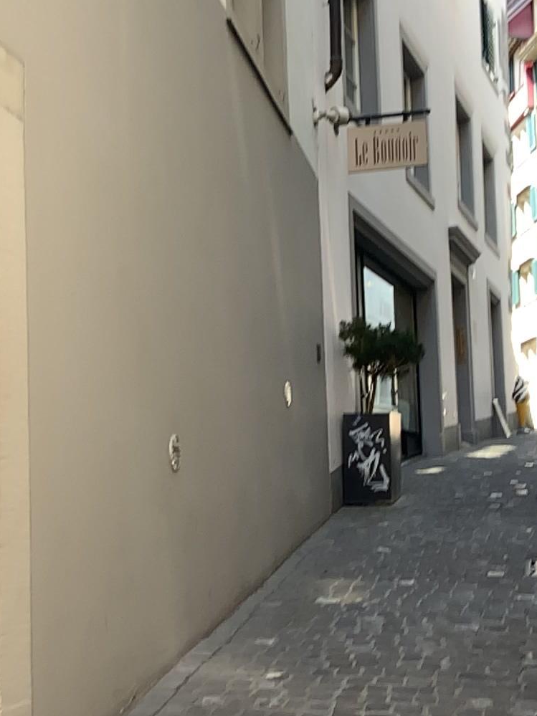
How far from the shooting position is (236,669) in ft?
14.5

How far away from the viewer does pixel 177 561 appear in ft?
15.4

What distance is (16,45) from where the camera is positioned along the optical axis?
3.50 metres

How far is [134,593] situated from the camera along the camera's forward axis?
164 inches

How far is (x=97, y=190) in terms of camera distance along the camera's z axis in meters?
4.08

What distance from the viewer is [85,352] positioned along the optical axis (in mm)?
3885

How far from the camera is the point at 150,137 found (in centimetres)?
473

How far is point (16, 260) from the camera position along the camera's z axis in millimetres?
3361
